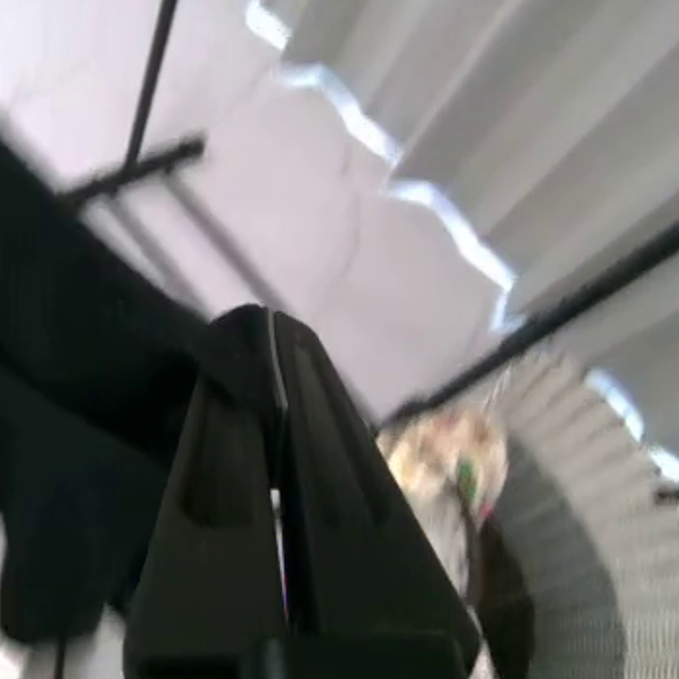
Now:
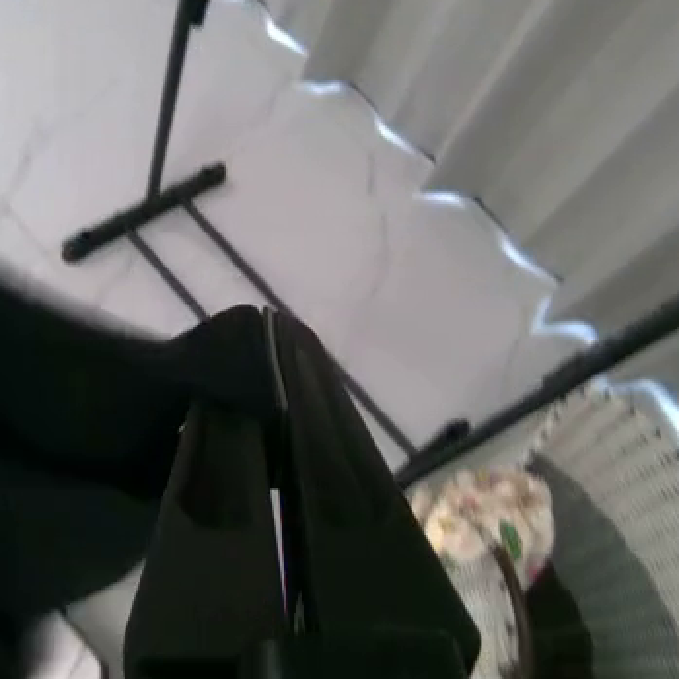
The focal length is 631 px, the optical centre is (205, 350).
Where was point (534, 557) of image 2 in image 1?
[486, 496]
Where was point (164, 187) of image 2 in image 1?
[143, 152]
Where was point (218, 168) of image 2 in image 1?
[196, 143]
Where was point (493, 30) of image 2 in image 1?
[470, 21]
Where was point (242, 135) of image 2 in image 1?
[223, 110]
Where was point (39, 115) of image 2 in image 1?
[22, 73]
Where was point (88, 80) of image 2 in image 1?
[73, 43]
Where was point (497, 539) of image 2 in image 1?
[452, 478]
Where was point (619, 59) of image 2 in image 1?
[587, 55]
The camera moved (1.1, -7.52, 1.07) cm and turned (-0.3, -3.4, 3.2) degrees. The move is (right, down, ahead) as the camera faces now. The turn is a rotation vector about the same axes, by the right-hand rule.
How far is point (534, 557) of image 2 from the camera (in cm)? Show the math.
Same point in image 1: (486, 496)
Lens distortion: small
Corrected for the turn = (486, 496) rotated by (0.3, 3.4, -3.2) degrees = (540, 479)
Disparity in y = 479 - 557 = -78 px
Pixels from centre = 479 - 350 = 129 px
Depth = (focal length × move down - pixels from centre × move ahead) / disparity = (631 × (-7.52) - 129 × 1.07) / (-78) = (-4745.12 - 138.03) / (-78) = -4883.15 / (-78) = 62.6 cm
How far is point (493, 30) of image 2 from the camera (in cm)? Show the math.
Same point in image 1: (470, 21)
Lens distortion: small
Corrected for the turn = (470, 21) rotated by (0.3, 3.4, -3.2) degrees = (496, -8)
Disparity in y = -8 - 30 = -38 px
Pixels from centre = -8 - 350 = -358 px
Depth = (focal length × move down - pixels from centre × move ahead) / disparity = (631 × (-7.52) - (-358) × 1.07) / (-38) = (-4745.12 - (-383.06)) / (-38) = -4362.06 / (-38) = 114.8 cm
